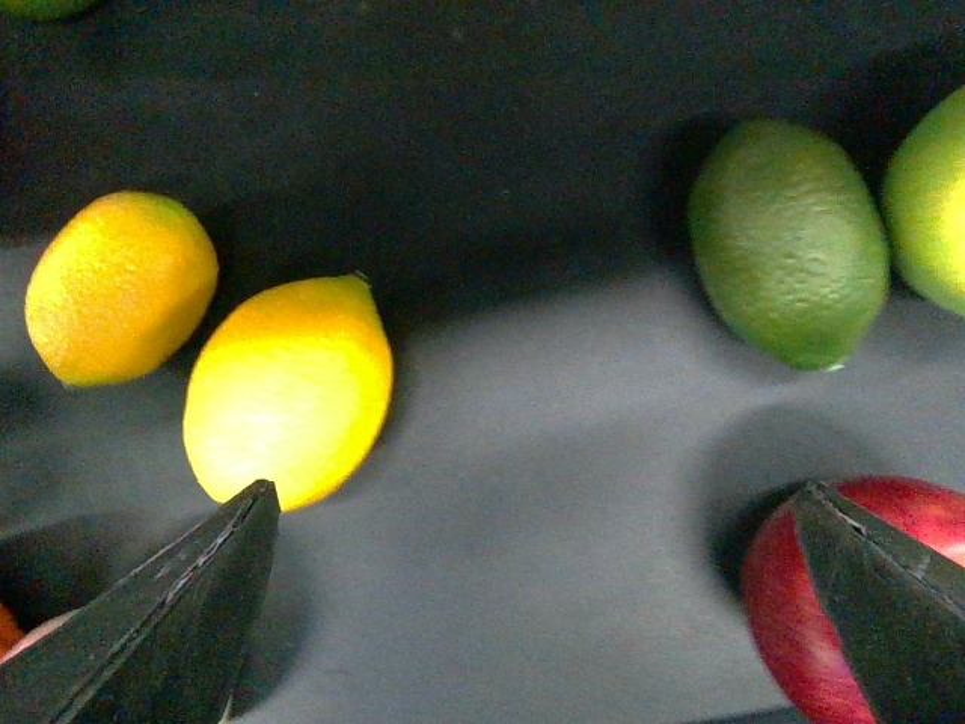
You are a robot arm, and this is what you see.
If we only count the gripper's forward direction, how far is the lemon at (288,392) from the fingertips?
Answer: Around 81 mm.
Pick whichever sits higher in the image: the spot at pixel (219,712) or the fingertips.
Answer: The fingertips.
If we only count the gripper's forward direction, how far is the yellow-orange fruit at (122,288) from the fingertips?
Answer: Around 114 mm.
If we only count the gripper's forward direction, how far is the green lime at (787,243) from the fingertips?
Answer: Around 101 mm.
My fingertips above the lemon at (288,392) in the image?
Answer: No.
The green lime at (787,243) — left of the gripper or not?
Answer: No.
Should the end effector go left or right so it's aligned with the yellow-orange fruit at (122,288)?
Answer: Left.
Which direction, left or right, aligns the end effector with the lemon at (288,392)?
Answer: Left.
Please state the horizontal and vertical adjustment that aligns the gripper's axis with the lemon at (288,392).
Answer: Left by 68 mm, down by 30 mm.
